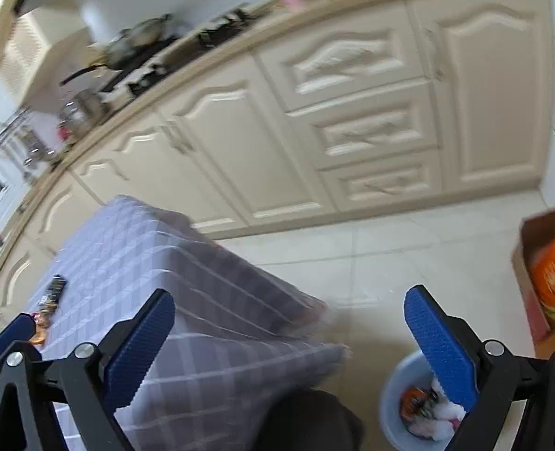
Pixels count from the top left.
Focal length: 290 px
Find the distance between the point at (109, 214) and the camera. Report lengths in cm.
46.6 cm or so.

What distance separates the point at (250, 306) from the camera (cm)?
I'd say 40.2 cm.

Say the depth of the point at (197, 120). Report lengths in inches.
Maybe 33.7 in.

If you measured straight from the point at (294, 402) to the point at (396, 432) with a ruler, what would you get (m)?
About 0.353 m.

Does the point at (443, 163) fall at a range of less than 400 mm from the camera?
No

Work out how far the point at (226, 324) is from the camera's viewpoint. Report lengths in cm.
Its depth is about 31.9 cm.

